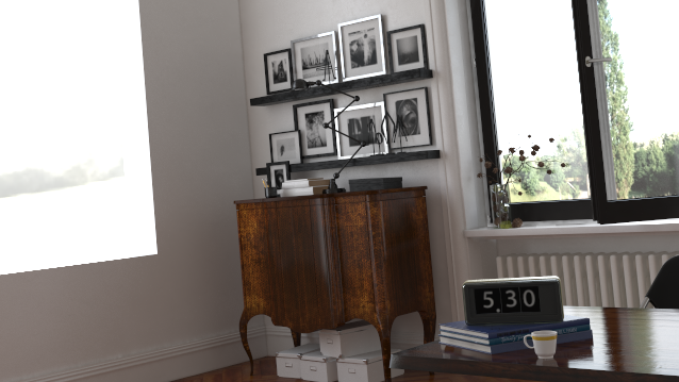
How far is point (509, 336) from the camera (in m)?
2.742
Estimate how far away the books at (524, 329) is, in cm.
275.2
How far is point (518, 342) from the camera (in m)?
2.752
